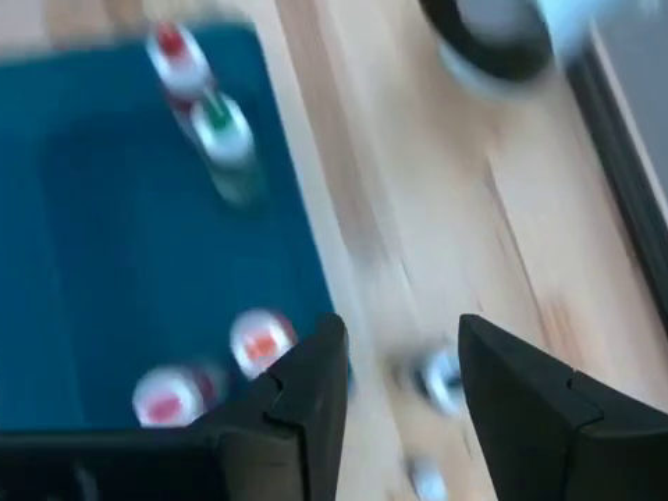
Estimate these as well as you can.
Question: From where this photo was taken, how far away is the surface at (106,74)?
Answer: The surface at (106,74) appears at a camera distance of 0.31 m.

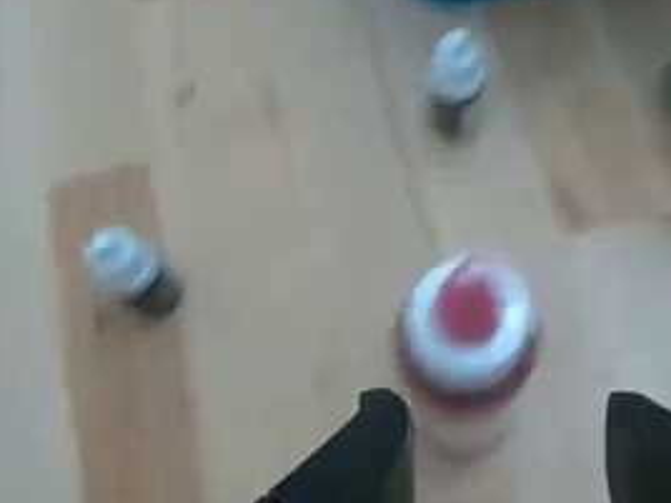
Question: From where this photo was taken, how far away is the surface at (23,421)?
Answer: The surface at (23,421) appears at a camera distance of 0.28 m.

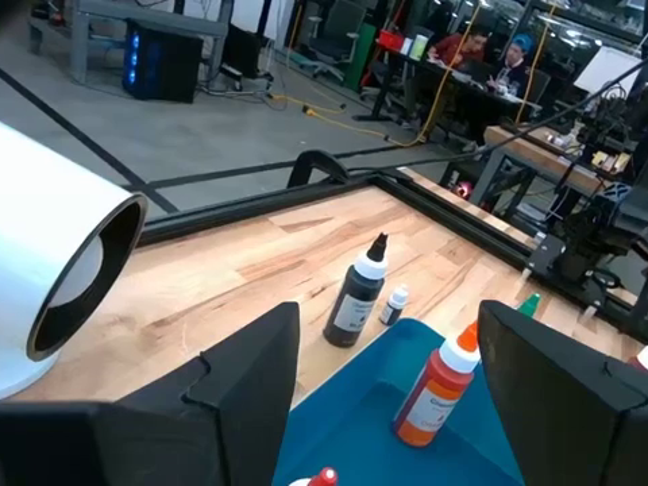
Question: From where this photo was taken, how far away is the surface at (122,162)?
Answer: The surface at (122,162) appears at a camera distance of 2.44 m.

